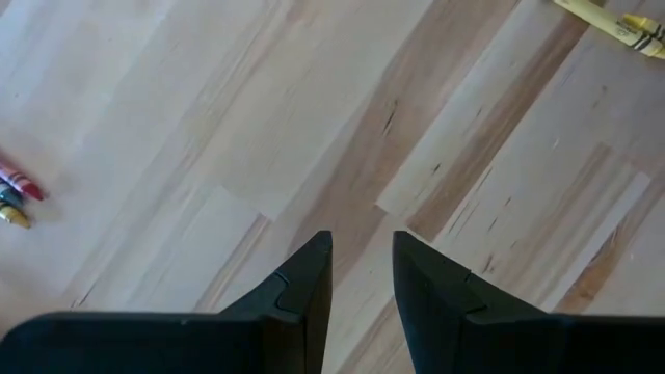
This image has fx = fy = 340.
Operator: If I slice the image with a vertical cut through the gripper, which piece, left or right, would not contain the yellow crayon located at (636, 37)?
Robot: left
Operator: If the hand sits mid-frame, which side of it, right or left, has more room to spare because of the red crayon located at (33, 191)?
Robot: right
Operator: Of the yellow crayon located at (636, 37) or the red crayon located at (33, 191), which would a left-moving sweep hit last?
Robot: the red crayon
